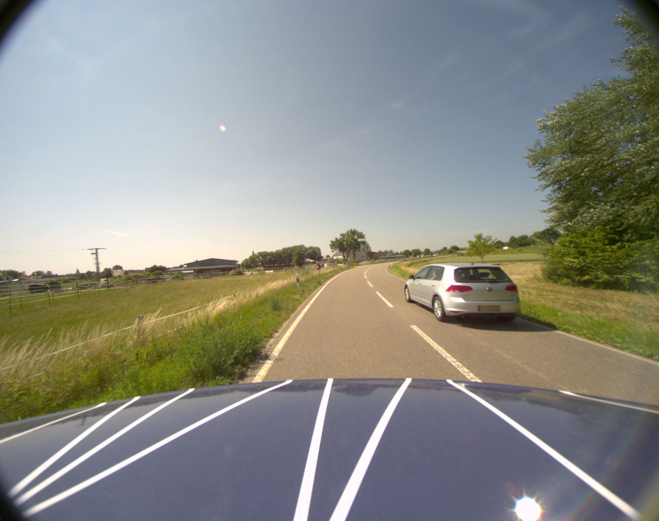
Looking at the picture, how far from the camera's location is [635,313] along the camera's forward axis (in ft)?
29.2

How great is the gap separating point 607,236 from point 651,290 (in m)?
3.37

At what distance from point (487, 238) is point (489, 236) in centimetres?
54

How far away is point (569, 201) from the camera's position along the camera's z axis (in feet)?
47.6

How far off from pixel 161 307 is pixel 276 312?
15.1 metres

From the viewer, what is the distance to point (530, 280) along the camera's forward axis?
3449mm

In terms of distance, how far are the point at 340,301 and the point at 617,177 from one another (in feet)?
55.0

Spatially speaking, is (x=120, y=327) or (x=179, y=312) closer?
(x=120, y=327)

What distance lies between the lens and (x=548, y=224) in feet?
49.4

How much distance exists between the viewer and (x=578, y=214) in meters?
13.3

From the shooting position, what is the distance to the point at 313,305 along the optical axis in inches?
343

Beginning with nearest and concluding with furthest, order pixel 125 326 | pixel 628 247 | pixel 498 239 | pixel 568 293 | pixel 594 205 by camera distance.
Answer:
1. pixel 568 293
2. pixel 125 326
3. pixel 628 247
4. pixel 594 205
5. pixel 498 239

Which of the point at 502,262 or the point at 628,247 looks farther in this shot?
the point at 502,262

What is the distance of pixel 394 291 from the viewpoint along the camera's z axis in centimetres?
1211

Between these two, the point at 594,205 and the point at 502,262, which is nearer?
the point at 594,205

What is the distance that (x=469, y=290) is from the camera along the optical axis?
15.8 ft

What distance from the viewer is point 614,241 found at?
13.0 meters

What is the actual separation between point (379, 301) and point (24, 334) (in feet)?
59.7

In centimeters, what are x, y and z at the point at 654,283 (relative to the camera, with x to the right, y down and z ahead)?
(1490, 96, 1066)

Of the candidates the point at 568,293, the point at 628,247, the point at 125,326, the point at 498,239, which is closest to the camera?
the point at 568,293

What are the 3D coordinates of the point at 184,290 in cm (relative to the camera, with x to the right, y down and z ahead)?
(-1992, 375, 3154)

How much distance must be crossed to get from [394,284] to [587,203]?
37.7 ft

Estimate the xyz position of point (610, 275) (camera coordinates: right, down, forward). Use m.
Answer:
(15.30, 0.69, 12.65)
